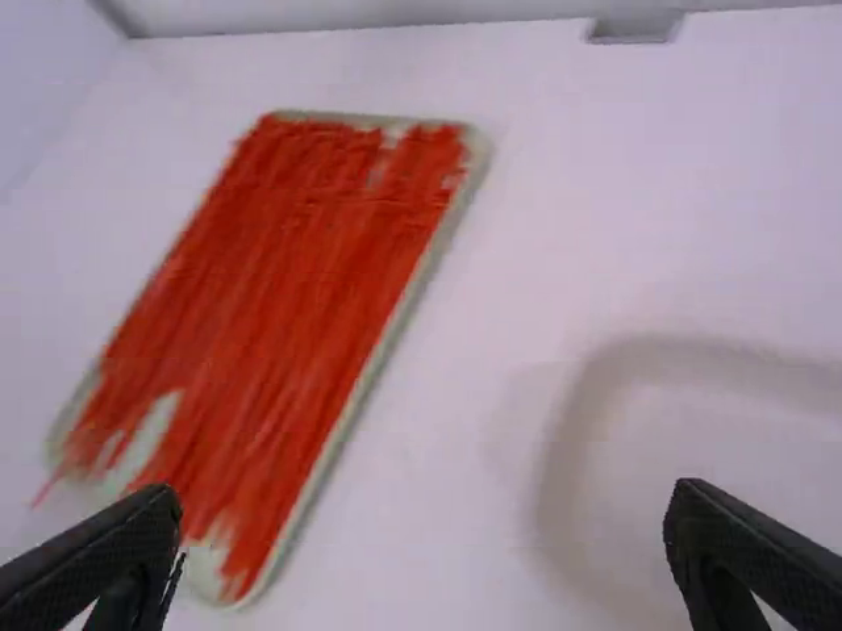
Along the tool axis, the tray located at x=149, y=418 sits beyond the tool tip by 0.254 m.
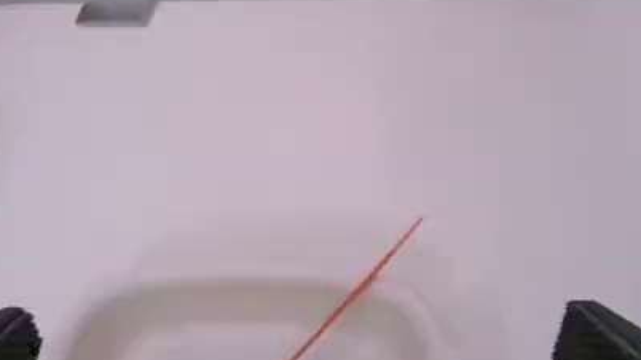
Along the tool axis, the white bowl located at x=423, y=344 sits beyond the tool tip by 0.150 m.
